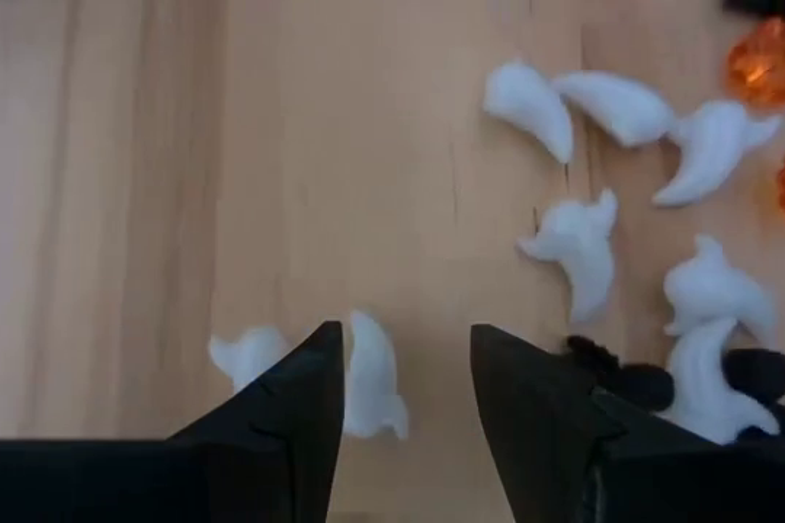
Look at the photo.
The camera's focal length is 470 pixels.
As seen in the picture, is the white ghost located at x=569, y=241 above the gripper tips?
Yes.

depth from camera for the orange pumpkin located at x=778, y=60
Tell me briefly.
Close to 13.0 cm.

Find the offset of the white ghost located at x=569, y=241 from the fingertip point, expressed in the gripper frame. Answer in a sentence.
Travel 4.2 cm to the right, 1.8 cm up and 2.5 cm forward.

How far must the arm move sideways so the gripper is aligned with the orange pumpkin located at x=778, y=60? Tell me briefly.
10.2 cm to the right or so.

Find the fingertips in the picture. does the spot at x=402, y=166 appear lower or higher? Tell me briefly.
The spot at x=402, y=166 is higher in the picture.

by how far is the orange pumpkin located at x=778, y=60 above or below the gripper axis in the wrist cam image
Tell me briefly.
About 6.5 cm up.

